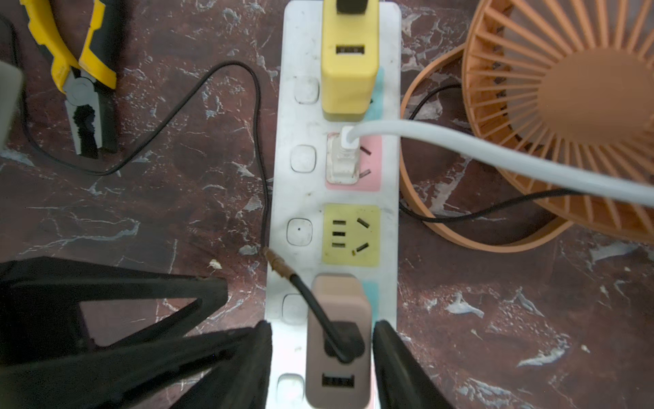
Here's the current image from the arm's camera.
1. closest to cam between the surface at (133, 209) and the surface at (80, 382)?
the surface at (80, 382)
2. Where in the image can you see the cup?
not in this picture
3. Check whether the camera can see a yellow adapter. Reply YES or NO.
YES
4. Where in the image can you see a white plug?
(344, 159)
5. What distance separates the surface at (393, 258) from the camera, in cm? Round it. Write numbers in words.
fourteen centimetres
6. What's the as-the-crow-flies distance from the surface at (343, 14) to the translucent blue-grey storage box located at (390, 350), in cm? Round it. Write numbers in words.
not in this picture
